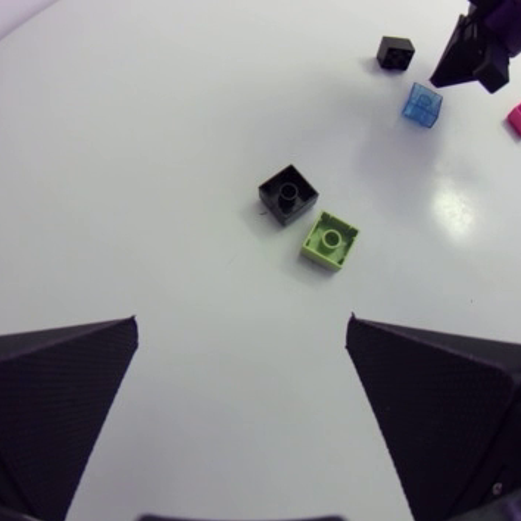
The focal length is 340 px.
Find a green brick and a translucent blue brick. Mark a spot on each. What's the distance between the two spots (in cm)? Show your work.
Green brick: pixel (331, 237), depth: about 23.4 cm
Translucent blue brick: pixel (423, 108), depth: about 25.3 cm
Gap across the image: about 15.4 cm
Depth gap = 25.3 - 23.4 = 1.9 cm
Total distance = sqrt(gap across the image^2 + depth gap^2) = sqrt(15.4^2 + 1.9^2) = 15.5 cm
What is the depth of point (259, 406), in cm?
21.7
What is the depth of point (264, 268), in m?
0.245
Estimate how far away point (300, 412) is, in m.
0.213
